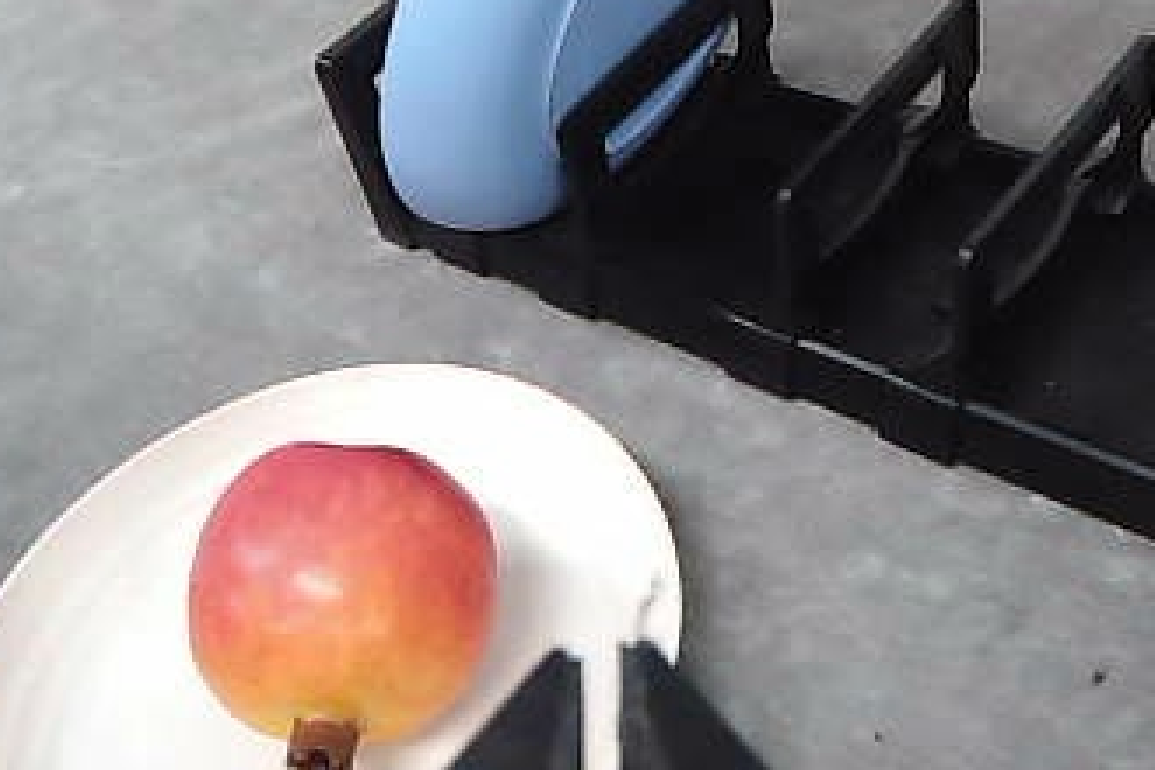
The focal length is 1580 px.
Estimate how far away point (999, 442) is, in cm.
43.3
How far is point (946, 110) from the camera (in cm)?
50.6
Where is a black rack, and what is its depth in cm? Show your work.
Position in the image: (1132, 344)
Opposite edges: (954, 459), (1117, 61)
Size in pixels = √((1117 − 954)² + (459 − 61)²) = 430 px
Actual size ≈ 12.2 cm
Depth = focal length × actual size ÷ size in pixels = 1580 × 12.2 ÷ 430 = 44.8 cm
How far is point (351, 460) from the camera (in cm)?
39.8
